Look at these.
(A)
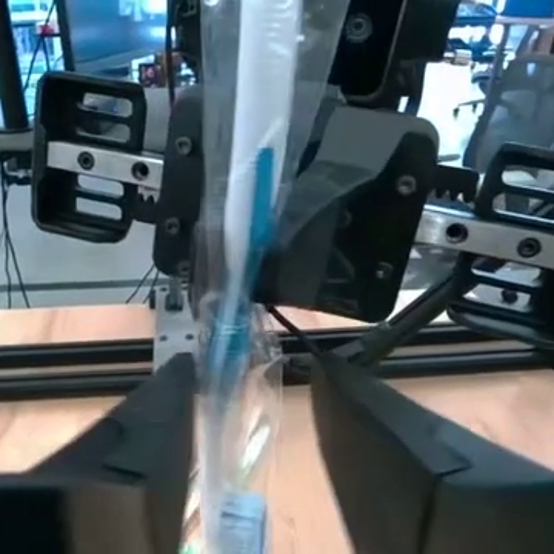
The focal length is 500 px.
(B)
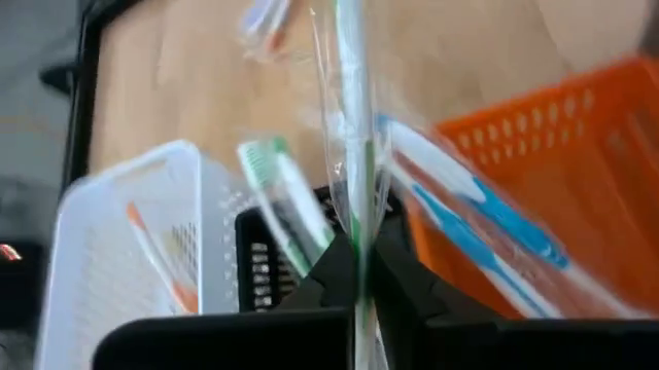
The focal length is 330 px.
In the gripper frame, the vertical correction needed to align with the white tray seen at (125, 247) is 3 inches down.
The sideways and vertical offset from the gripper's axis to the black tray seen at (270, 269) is 2 inches left and 3 inches down.
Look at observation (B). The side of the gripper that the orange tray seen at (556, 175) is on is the right.
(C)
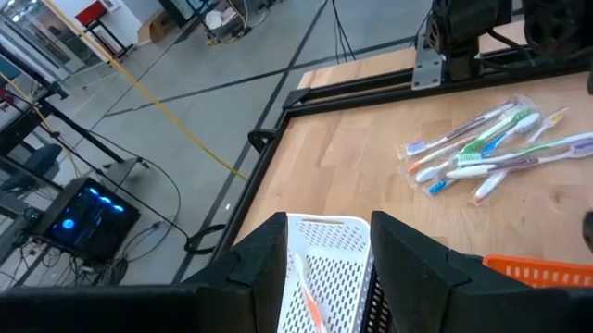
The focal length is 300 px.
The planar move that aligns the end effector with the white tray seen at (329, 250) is 1 inch right and 8 inches down.
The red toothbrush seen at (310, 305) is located 12 inches from the end effector's fingertips.
